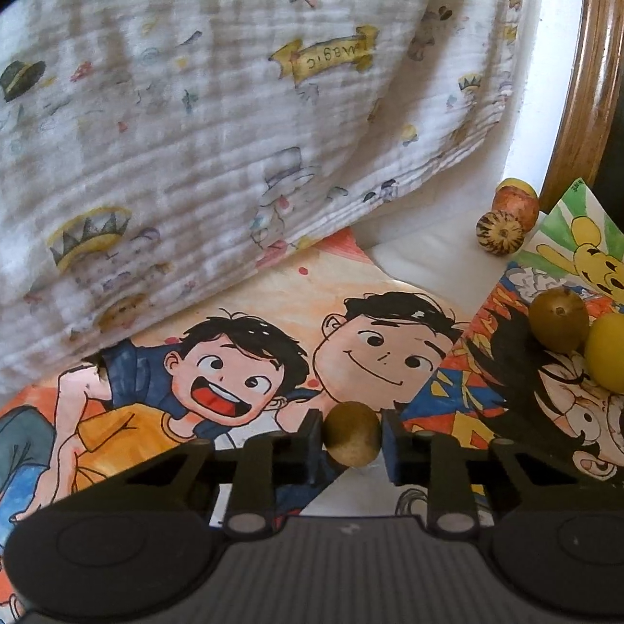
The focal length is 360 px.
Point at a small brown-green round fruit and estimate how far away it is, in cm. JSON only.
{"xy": [352, 433], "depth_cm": 13.6}
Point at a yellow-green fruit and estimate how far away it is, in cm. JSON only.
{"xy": [618, 352], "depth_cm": 19.4}
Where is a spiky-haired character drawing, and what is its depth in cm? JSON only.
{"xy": [565, 408], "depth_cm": 19.7}
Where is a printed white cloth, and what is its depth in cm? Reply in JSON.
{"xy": [205, 144], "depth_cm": 12.7}
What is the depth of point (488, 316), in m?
0.26
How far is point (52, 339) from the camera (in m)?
0.11
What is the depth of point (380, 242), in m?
0.32
